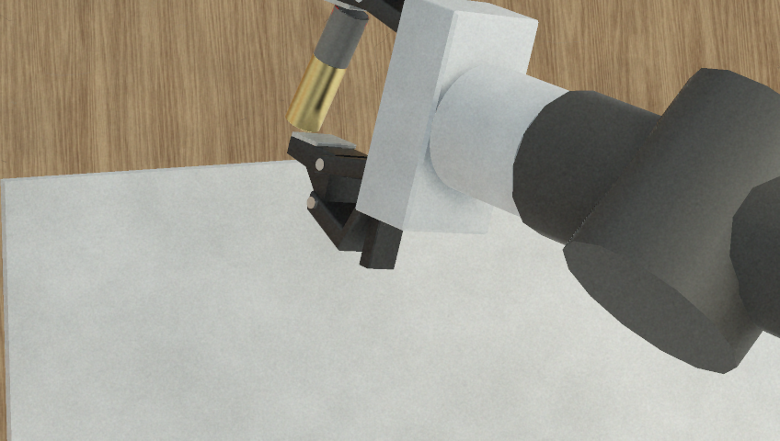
far object the battery at (x=326, y=68) vs the point at (x=227, y=25) ... point at (x=227, y=25)
far object the point at (x=461, y=292) vs the point at (x=567, y=81) ... point at (x=567, y=81)
lens-to-point at (x=407, y=50) distance (m) ... 1.13
range the point at (x=407, y=50) to the battery at (x=326, y=68) (m) ... 0.06
the point at (x=425, y=198) range from camera (m) ... 1.13
the point at (x=163, y=205) distance from viewpoint (m) ... 1.26
